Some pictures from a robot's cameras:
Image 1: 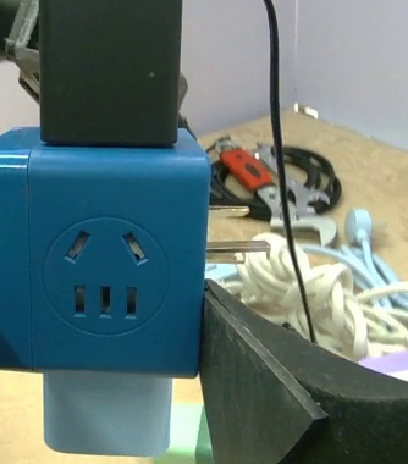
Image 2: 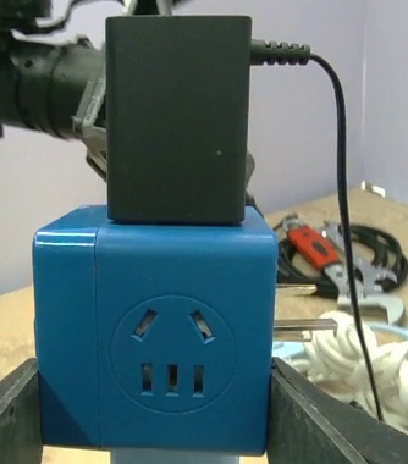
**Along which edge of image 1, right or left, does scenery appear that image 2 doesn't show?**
right

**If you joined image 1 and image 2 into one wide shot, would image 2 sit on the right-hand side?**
no

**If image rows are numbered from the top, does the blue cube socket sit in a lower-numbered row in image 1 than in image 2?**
yes

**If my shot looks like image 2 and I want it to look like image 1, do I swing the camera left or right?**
right

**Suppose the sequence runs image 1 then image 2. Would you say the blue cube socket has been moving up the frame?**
no

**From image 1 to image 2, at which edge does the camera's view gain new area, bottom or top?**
top

